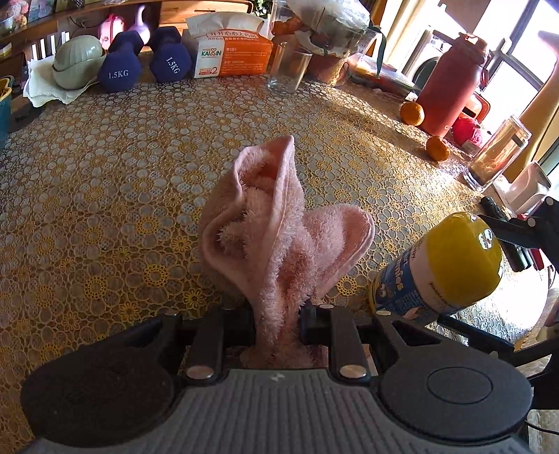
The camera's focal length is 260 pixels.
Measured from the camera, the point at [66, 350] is 5.0 inches away.
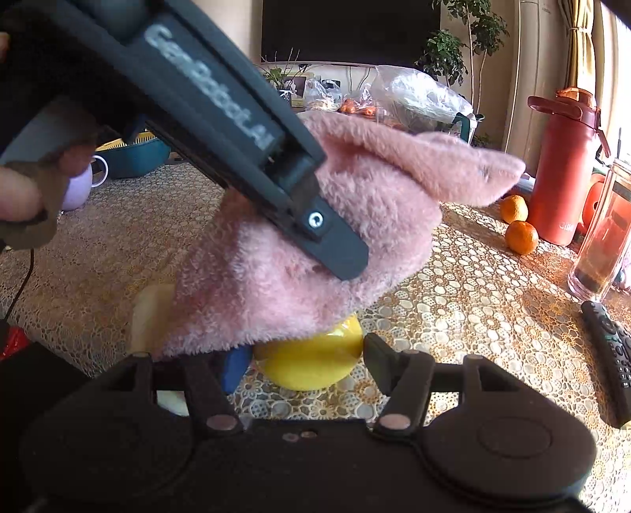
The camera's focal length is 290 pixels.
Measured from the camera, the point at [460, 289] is 10.3 inches away.
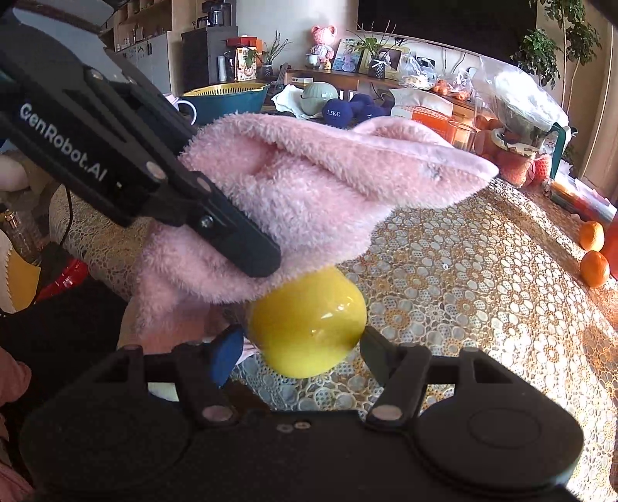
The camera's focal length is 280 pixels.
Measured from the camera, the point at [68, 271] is 27.9 inches away.
